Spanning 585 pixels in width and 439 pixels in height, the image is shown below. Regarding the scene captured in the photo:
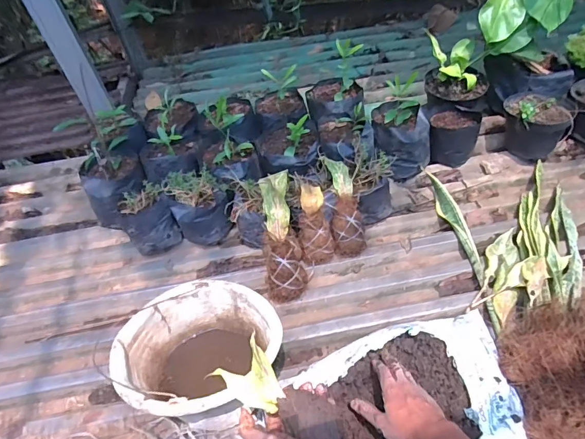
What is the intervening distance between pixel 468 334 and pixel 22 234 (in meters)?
1.129

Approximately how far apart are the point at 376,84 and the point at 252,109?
0.516 meters

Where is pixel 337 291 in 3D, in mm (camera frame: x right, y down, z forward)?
(99, 154, 880)

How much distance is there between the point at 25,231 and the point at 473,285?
1.142m

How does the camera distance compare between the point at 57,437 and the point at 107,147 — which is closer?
the point at 57,437

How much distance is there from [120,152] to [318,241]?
57.5cm

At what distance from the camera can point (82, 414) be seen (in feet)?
2.535

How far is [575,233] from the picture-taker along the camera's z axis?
0.866 metres

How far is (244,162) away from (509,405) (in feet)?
2.417

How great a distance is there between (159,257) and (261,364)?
24.13 inches

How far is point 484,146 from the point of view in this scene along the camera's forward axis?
113.4 centimetres

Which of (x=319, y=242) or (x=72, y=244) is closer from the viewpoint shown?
(x=319, y=242)

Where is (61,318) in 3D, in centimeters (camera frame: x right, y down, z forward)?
(-50.9, 21.9, 95.2)

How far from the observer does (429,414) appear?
53.4 centimetres

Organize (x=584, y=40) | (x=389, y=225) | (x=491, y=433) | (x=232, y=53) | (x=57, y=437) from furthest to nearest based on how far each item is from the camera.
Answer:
(x=232, y=53)
(x=584, y=40)
(x=389, y=225)
(x=57, y=437)
(x=491, y=433)

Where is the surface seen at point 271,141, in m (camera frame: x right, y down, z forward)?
(-0.052, -0.199, 1.059)

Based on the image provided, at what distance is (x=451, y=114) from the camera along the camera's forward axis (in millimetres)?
1074

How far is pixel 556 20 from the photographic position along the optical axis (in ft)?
3.043

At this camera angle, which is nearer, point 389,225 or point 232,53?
point 389,225

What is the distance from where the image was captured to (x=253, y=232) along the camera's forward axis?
3.099 feet

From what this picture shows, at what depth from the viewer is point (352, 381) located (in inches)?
26.56

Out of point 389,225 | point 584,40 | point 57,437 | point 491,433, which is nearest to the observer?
point 491,433

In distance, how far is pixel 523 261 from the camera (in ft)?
2.671
